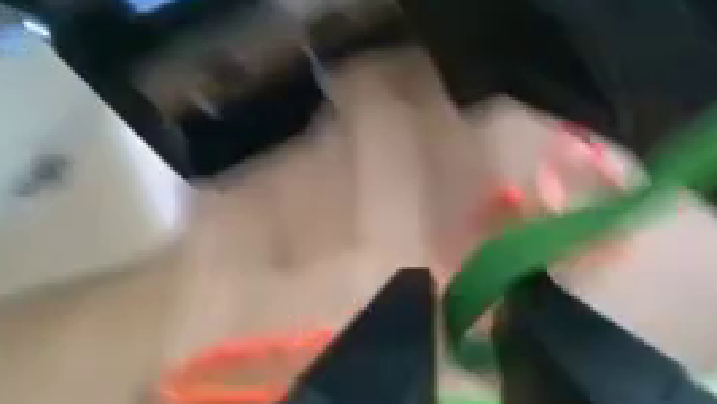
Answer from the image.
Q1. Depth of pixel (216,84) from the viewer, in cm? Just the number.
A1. 15.8

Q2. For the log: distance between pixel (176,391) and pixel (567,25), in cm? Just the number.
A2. 28.1

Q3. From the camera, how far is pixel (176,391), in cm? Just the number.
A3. 36.2

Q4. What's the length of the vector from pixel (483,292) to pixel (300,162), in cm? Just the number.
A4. 37.5

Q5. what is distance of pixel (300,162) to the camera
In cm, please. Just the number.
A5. 47.1

